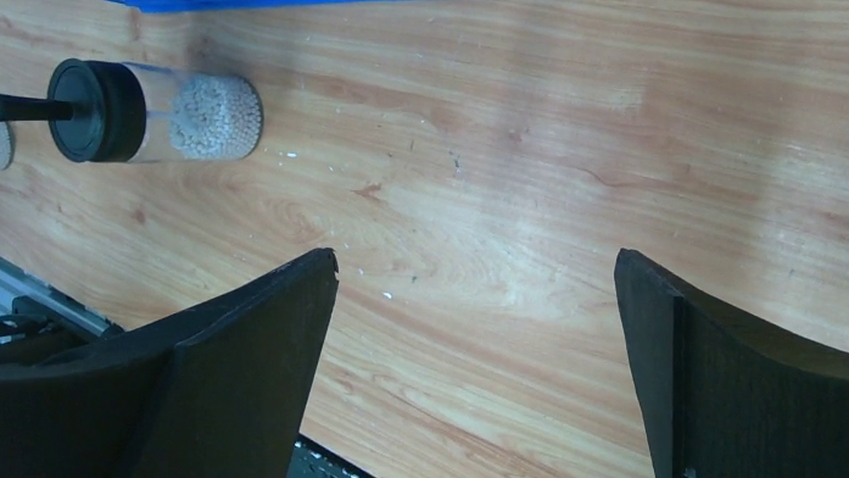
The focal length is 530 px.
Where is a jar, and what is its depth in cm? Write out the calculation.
Pixel: (132, 112)
Opposite edges: (119, 161), (125, 63)
Size in the image = sqrt((125 - 119)^2 + (161 - 63)^2) = 98 px
Actual size: about 6.0 cm
Depth = focal length * actual size / size in the image = 530 * 6.0 / 98 = 32.4 cm
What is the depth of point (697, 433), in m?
0.09
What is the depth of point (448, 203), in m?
0.33
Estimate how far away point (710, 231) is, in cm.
26.4
